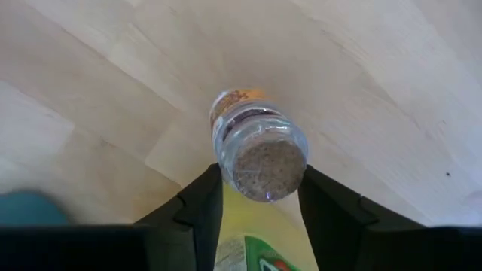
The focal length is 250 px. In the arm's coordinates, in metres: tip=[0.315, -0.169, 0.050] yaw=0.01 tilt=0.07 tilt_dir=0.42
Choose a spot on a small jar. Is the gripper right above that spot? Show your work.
Small jar: at (260, 143)
Going straight down, the gripper lands at: (263, 176)
Offset right in the picture: about -0.004 m
Offset up in the picture: about 0.021 m
Picture right, in the arm's axes = (cos(yaw), sin(yaw)) = (cos(0.01), sin(0.01)) = (1.000, 0.010)
Picture up, in the arm's axes = (-sin(yaw), cos(yaw)) = (-0.010, 1.000)
Move = offset right * picture right + offset up * picture up = -0.004 * (1.000, 0.010) + 0.021 * (-0.010, 1.000) = (-0.004, 0.021) m
Target = tip + move = (0.315, -0.169) + (-0.004, 0.021) = (0.311, -0.148) m
Distance to move = sqrt((-0.004)^2 + 0.021^2) = 0.021 m
Lined up (within 0.02 m)? 0.021 >= 0.02, so no
